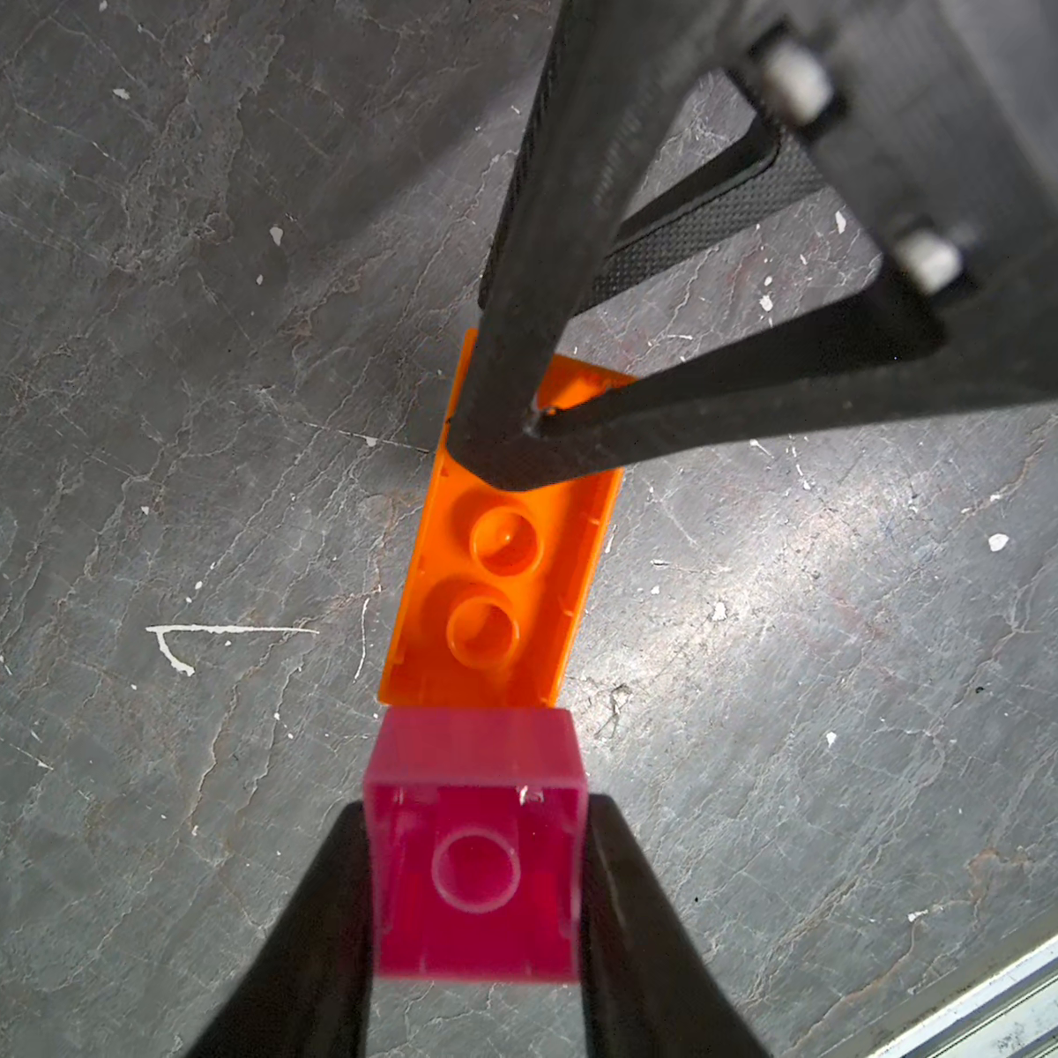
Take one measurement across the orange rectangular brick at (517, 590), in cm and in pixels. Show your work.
Actual size: about 3.2 cm
Edges: (410, 565), (583, 606)
Size in pixels = sqrt((583 - 410)^2 + (606 - 565)^2) = 178 px
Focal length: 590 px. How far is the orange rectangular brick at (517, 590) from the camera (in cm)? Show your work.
Depth = focal length * actual size / size in pixels = 590 * 3.2 / 178 = 10.6 cm
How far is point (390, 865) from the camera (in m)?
0.083
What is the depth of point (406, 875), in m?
0.082
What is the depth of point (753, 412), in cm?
7.9
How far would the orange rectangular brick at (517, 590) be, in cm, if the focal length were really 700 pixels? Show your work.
Depth = focal length * actual size / size in pixels = 700 * 3.2 / 178 = 12.6 cm
